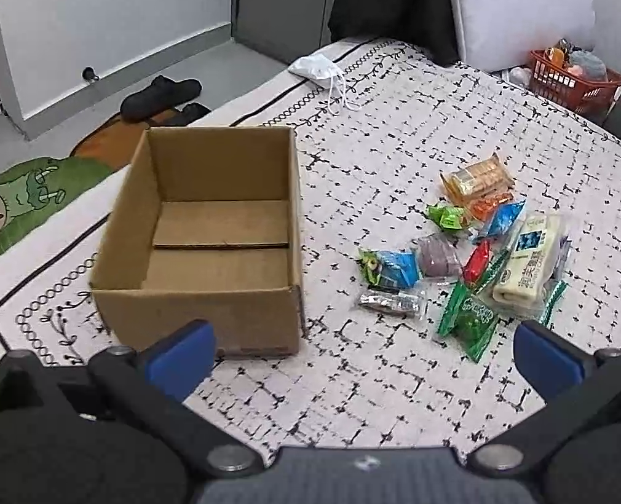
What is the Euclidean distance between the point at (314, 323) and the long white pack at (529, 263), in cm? 20.1 centimetres.
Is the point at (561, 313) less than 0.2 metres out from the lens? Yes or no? No.
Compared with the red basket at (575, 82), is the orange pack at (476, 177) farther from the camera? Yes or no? No.
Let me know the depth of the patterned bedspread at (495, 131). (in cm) 59.4 centimetres.
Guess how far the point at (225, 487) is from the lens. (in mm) 57 millimetres.
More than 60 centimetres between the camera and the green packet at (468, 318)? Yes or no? No.
